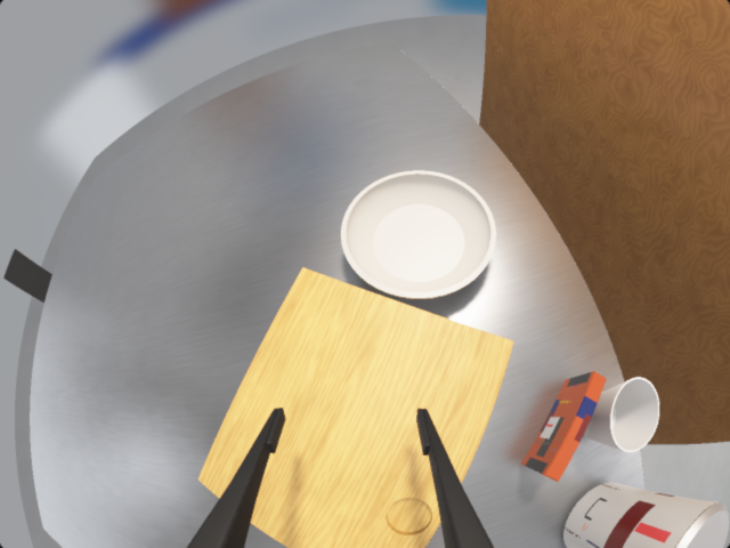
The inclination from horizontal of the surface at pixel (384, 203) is 40 degrees.
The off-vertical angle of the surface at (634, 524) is 0 degrees.
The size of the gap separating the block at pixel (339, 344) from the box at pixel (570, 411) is 1.8 inches.
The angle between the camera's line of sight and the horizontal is 61 degrees.
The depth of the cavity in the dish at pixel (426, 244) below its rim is 0.9 inches.
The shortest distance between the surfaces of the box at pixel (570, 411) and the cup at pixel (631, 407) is 0.4 inches.
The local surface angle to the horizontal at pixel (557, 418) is 90 degrees.
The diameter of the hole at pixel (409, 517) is 1.1 inches.
